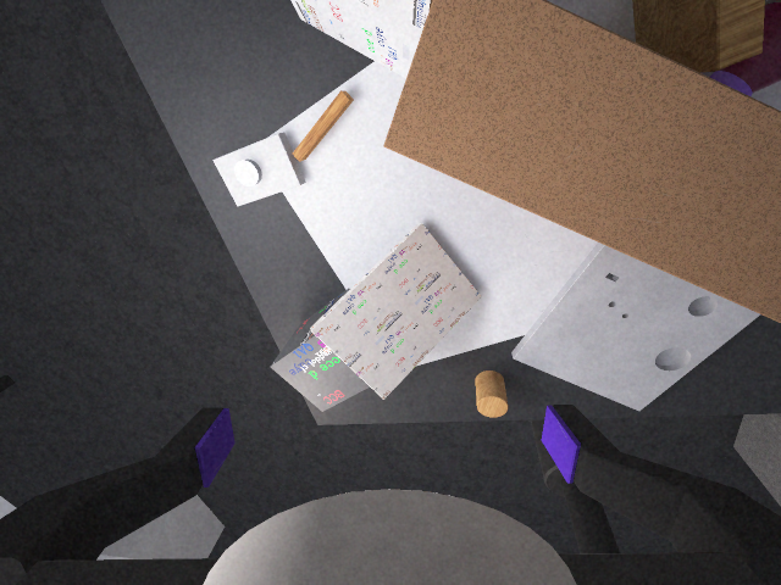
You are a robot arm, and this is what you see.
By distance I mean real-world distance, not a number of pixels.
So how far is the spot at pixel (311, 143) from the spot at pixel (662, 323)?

~405mm.

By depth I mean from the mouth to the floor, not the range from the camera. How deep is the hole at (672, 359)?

~8mm.

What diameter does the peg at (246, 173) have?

~26mm.

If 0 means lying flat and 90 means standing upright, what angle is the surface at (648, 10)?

~90 degrees.

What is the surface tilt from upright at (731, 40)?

~90 degrees.

